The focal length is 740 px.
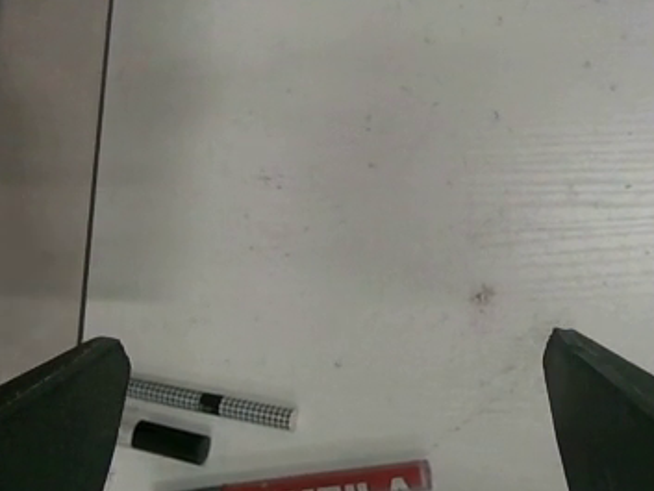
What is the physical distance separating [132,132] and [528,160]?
0.198 meters

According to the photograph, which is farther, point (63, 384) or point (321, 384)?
point (321, 384)

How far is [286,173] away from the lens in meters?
0.348

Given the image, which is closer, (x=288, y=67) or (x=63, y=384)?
(x=63, y=384)

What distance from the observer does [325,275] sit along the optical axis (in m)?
0.335

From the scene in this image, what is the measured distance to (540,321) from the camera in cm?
30.3

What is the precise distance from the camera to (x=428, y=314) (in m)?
0.318

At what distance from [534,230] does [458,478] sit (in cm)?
11.0

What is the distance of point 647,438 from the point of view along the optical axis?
9.5 centimetres

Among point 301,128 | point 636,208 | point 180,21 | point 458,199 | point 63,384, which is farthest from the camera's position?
point 180,21

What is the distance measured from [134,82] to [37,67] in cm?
13.3

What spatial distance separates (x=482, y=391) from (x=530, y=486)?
4.2 cm

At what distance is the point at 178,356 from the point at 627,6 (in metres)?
0.257

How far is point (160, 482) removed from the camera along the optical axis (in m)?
0.345

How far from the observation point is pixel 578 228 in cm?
30.3

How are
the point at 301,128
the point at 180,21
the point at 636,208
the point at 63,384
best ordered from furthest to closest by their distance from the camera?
the point at 180,21, the point at 301,128, the point at 636,208, the point at 63,384

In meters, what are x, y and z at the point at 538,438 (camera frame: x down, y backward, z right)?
(0.079, -0.296, 0.087)

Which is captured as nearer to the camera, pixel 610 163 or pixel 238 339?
pixel 610 163

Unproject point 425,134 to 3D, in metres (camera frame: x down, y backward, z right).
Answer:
(-0.050, -0.330, 0.045)

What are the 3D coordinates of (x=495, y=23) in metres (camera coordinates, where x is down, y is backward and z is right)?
(-0.100, -0.327, 0.076)

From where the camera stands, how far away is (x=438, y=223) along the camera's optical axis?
0.322 m

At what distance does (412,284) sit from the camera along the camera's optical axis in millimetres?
322
